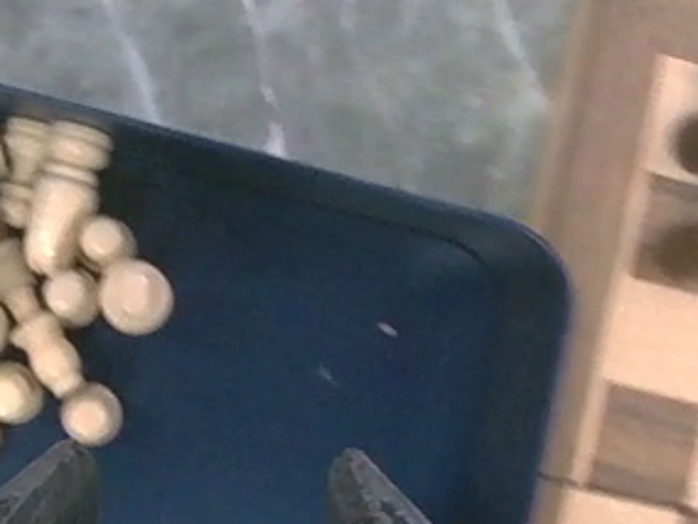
Depth of the point at (1, 247) from the viewer, in centimetres? Format: JSON
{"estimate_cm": 27.0}

depth from camera for the point at (1, 426)
[centimetres] Format: JSON
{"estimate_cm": 28.1}

Which one is less deep in the scene, the point at (352, 188) or the point at (625, 200)? Format: JSON
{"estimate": "point at (352, 188)"}

Camera-to-point at (610, 79) range, in centimetres? Format: JSON
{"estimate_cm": 30.3}

If you measured straight from the point at (610, 79) to the point at (1, 247) with a ruler, what would you get, in centimetres? Format: JSON
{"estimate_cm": 17.1}

